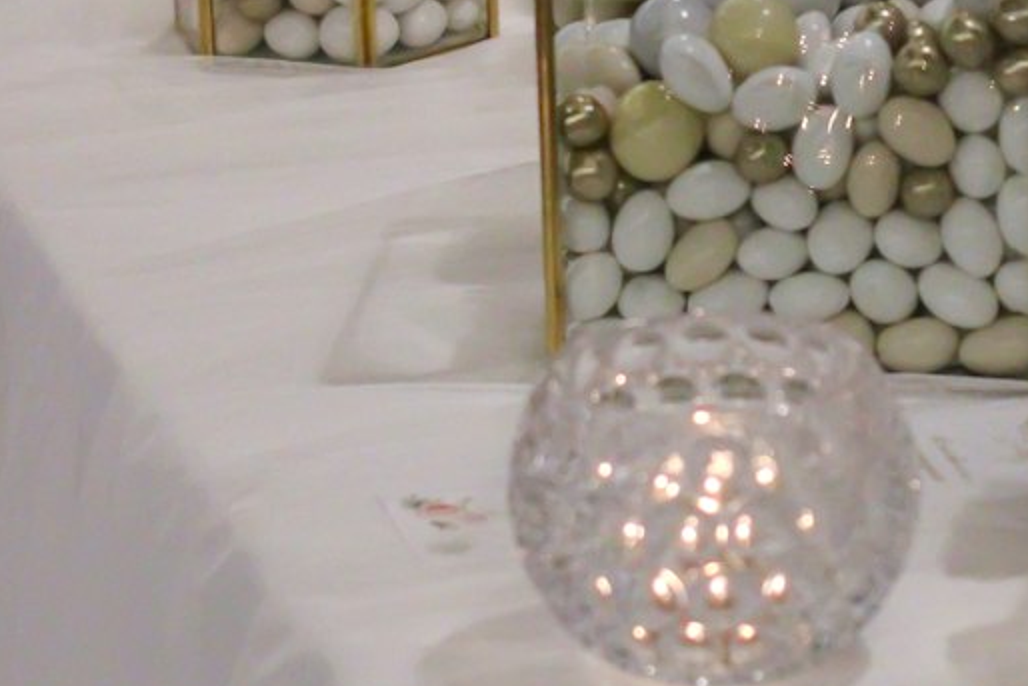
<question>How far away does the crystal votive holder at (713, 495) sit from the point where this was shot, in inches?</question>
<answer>The camera sees the crystal votive holder at (713, 495) at a depth of 55.1 inches.</answer>
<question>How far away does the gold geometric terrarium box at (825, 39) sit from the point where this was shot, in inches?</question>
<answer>The camera sees the gold geometric terrarium box at (825, 39) at a depth of 60.1 inches.</answer>
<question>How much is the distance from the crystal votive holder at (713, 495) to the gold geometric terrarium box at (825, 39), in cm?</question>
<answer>The real-world distance between the crystal votive holder at (713, 495) and the gold geometric terrarium box at (825, 39) is approximately 16.8 centimeters.</answer>
